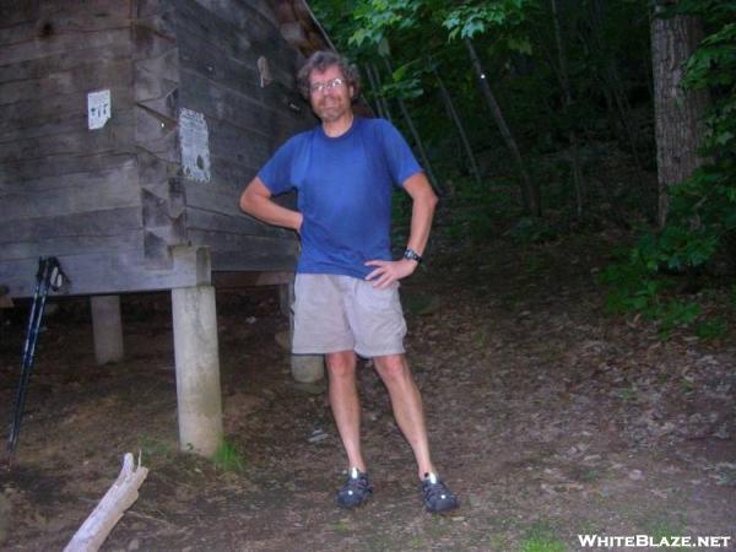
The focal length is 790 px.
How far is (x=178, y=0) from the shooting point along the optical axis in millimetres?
4930

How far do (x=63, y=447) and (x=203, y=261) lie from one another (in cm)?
150

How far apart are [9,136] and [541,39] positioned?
310 inches

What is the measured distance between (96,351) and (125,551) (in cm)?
389

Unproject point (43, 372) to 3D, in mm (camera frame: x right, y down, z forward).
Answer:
(-2874, 853, 6980)

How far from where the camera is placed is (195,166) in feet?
16.4

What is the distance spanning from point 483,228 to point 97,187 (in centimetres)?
766

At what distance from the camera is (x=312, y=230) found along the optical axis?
4.05 meters

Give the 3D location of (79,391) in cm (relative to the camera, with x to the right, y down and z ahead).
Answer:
(-226, 91, 616)

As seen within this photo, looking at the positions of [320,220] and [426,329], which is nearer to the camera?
[320,220]

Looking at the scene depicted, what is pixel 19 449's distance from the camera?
4949mm

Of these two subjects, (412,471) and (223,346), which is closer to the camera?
(412,471)

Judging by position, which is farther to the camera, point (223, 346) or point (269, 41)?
point (223, 346)

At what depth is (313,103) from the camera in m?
3.99

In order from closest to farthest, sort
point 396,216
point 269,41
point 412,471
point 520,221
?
point 412,471 → point 269,41 → point 520,221 → point 396,216

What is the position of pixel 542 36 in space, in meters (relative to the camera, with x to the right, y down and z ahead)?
(2.52, -3.46, 11.37)

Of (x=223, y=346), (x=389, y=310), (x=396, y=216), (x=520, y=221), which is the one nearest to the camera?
(x=389, y=310)

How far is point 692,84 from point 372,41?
240cm

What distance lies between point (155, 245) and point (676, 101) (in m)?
4.79

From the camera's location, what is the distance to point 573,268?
29.4ft

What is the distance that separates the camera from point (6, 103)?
5.16 m

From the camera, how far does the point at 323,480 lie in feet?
15.5

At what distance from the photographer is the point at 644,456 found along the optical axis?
4.63 m
